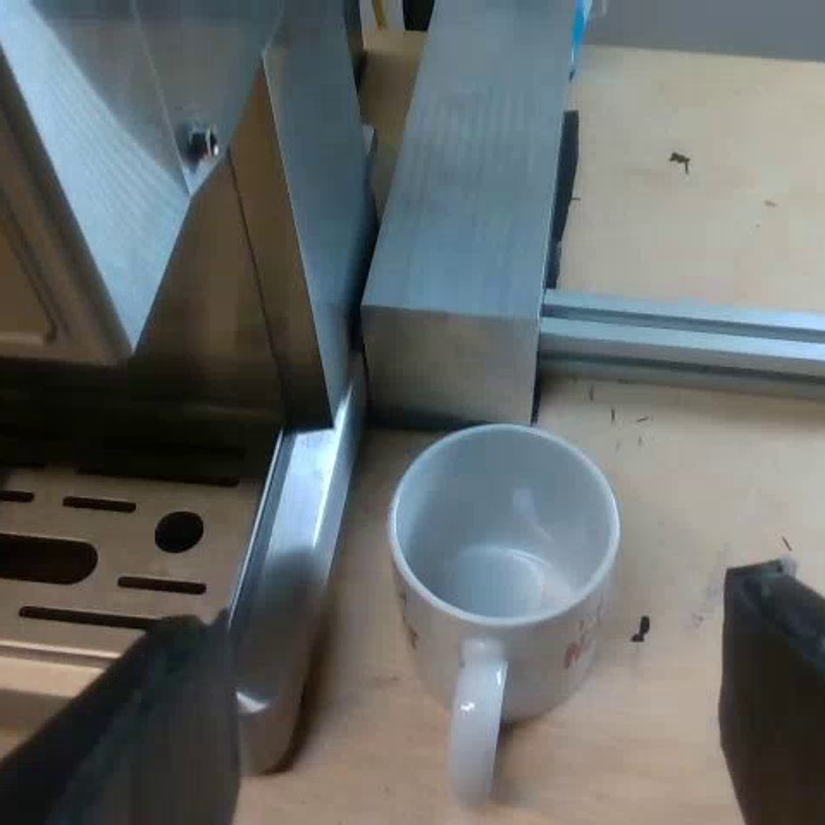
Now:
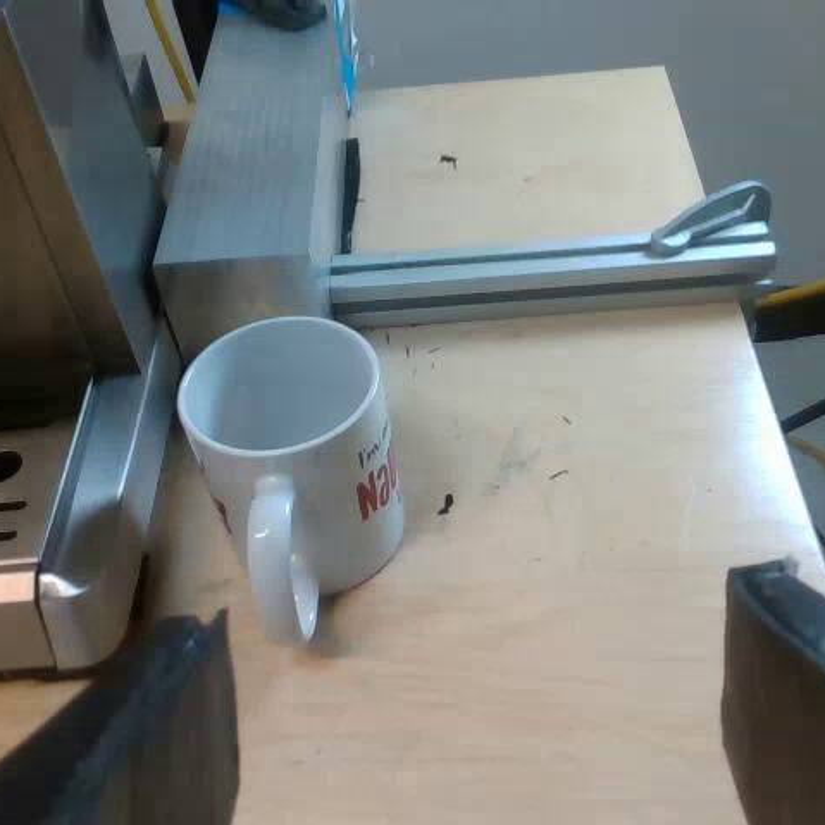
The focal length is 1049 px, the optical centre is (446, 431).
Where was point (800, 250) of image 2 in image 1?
out of view
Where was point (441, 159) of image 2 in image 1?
[672, 157]
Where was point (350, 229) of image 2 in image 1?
[561, 238]
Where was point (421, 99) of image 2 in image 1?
[654, 67]
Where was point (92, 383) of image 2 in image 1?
[281, 437]
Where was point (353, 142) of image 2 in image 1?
[573, 115]
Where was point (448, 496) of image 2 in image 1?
[644, 619]
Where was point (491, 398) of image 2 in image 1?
[704, 498]
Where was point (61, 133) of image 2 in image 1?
[297, 186]
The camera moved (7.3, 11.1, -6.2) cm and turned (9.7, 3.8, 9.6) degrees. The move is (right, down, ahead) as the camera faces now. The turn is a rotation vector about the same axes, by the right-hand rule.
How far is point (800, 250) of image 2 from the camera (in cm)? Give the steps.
Same point in image 1: out of view, so can't triangulate
Depth by eye ≈ 150.3 cm
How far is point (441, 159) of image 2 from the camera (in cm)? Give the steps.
Same point in image 1: (672, 157)
Lens distortion: small
Corrected for the turn = (672, 157) rotated by (-9.7, -3.8, -9.6) degrees = (562, 315)
Disparity in y = 315 − 159 = 156 px
Pixels from centre = 315 − 431 = -116 px
Depth = (focal length × move down − pixels from centre × move ahead) ÷ disparity = (1049 × 11.1 − (-116) × (-6.2)) ÷ 156 = (11643.9 − 719.2) ÷ 156 = 10924.7 ÷ 156 = 70.0 cm
